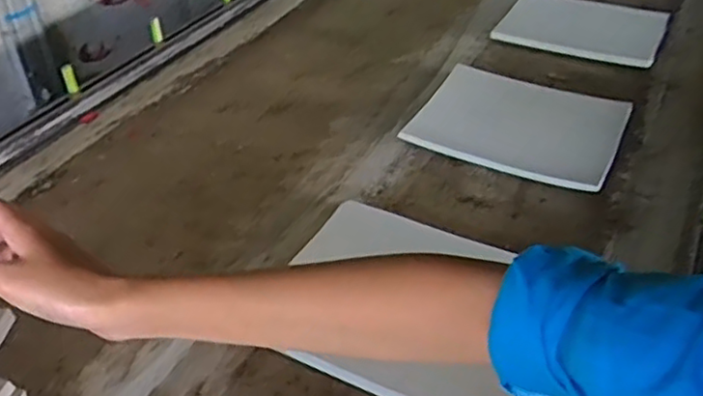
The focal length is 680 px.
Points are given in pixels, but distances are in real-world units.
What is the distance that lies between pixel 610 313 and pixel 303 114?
0.727 m

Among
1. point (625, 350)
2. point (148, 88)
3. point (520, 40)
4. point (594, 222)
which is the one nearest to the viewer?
point (625, 350)

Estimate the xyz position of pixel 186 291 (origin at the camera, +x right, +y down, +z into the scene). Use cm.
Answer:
(-9.4, 5.3, 38.8)

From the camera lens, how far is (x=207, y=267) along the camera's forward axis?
0.808 meters

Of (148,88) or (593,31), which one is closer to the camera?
(148,88)

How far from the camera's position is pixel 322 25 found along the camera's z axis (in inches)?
49.94

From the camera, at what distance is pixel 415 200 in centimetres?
85.6

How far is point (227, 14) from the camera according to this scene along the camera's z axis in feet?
4.083

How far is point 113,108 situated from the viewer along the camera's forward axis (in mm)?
1028

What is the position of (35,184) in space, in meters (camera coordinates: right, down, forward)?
(-0.408, -0.017, 0.878)

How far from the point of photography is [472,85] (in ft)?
3.376

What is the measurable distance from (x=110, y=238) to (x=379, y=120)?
0.422 m

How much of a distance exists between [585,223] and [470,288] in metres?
0.501

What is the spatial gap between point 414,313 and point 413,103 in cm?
70.2

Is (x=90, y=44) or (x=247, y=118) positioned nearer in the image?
(x=247, y=118)

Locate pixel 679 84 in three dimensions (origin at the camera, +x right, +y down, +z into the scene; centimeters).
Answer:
(53.1, -18.4, 110.3)

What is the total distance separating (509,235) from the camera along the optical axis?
0.816 metres

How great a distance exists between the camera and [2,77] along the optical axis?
4.082ft

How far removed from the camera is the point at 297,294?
39.1 centimetres

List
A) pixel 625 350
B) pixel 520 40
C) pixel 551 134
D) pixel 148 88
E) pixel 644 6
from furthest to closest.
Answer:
pixel 644 6, pixel 520 40, pixel 148 88, pixel 551 134, pixel 625 350

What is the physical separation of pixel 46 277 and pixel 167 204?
1.589 ft

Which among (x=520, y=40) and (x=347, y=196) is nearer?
(x=347, y=196)

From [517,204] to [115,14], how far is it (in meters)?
1.011
